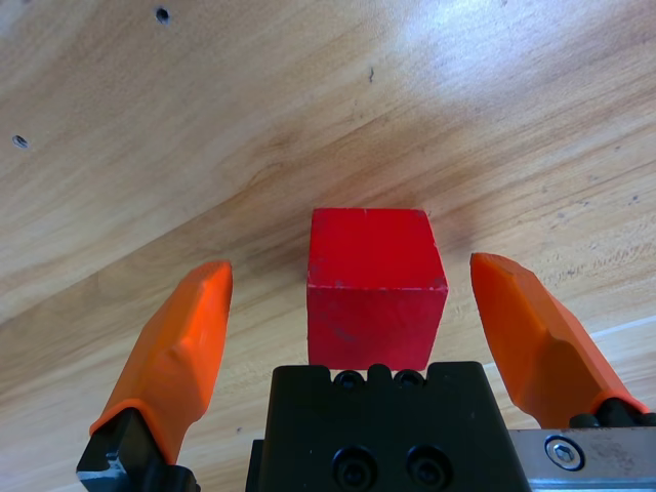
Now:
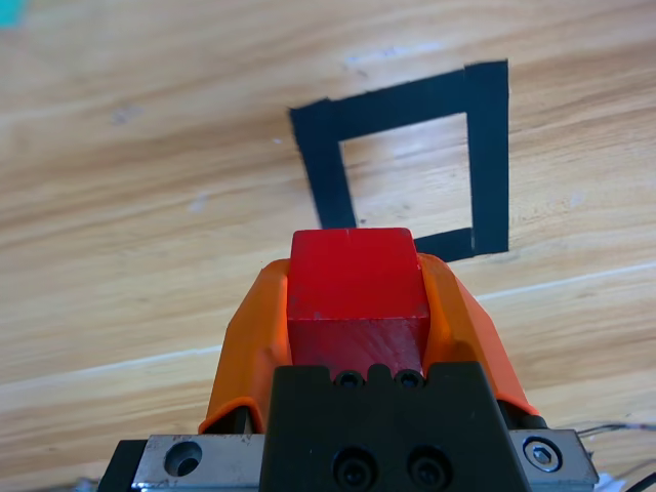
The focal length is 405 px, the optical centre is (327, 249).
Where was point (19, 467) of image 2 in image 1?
hidden
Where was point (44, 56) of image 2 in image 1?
out of view
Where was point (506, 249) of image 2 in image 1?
out of view
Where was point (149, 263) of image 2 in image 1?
[599, 219]
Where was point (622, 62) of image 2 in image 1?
out of view
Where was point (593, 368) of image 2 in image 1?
out of view
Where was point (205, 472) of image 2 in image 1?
moved
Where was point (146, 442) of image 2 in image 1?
on the gripper
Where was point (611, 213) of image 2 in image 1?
out of view
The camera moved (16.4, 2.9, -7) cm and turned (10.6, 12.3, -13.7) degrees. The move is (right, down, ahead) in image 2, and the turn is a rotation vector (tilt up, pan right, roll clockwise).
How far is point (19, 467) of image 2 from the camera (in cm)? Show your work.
Same point in image 1: hidden, so can't triangulate
Depth by eye ≈ 31.6 cm
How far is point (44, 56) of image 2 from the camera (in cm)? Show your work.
Same point in image 1: out of view, so can't triangulate
Depth by eye ≈ 17.8 cm
